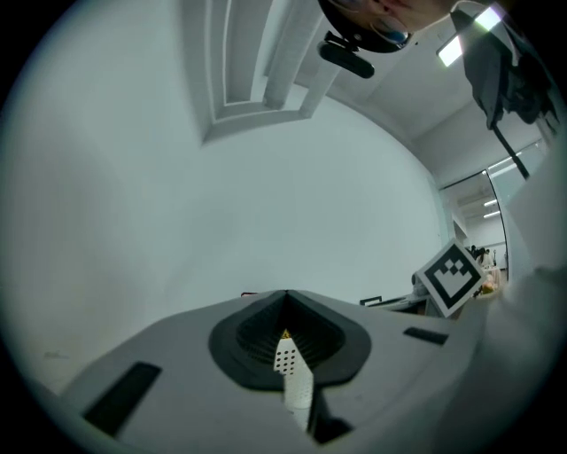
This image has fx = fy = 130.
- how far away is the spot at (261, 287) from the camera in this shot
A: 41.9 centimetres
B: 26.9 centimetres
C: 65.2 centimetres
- A: 41.9 centimetres
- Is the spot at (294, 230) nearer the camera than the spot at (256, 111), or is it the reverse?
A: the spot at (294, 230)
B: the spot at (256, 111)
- A: the spot at (294, 230)
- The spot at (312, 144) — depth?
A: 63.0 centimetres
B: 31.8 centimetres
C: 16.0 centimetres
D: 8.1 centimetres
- A: 63.0 centimetres
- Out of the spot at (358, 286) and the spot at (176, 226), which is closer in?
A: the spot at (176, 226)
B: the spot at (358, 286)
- A: the spot at (176, 226)
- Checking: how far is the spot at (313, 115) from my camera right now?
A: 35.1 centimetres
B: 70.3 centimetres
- B: 70.3 centimetres
